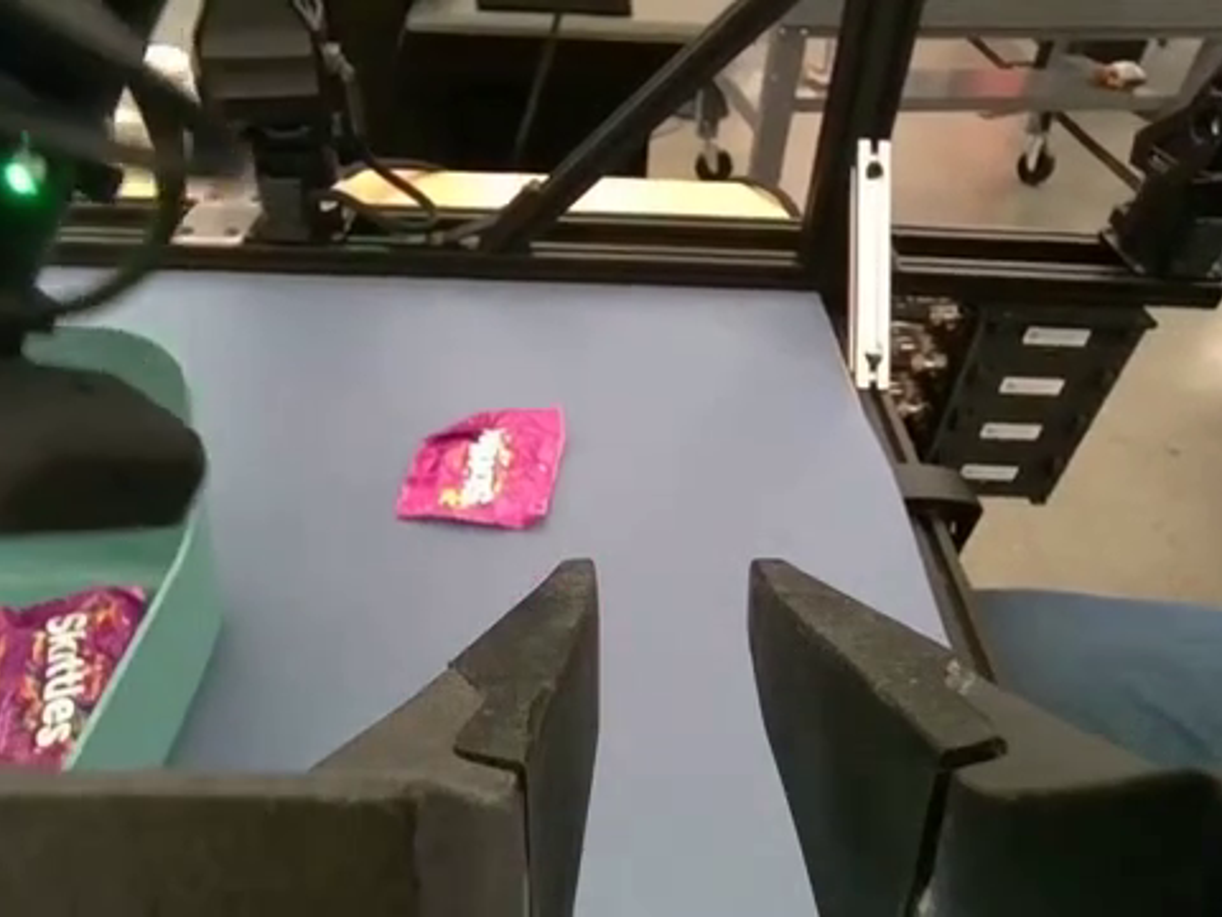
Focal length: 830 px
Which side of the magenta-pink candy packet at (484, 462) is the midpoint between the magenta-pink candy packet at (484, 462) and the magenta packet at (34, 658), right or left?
Left.

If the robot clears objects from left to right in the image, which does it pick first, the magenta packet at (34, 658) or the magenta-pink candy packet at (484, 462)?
The magenta packet.

